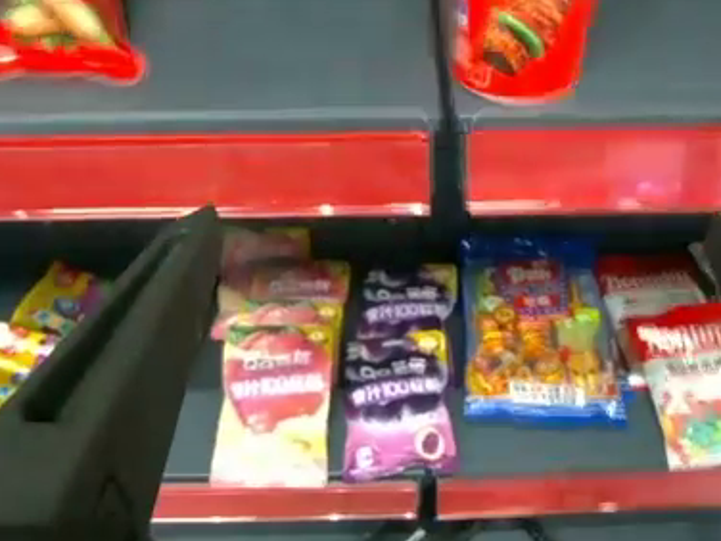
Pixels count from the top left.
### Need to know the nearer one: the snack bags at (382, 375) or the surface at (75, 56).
The surface at (75, 56) is closest.

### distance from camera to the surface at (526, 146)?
The camera is 0.286 meters from the surface at (526, 146).

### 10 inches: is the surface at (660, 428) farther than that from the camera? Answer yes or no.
Yes

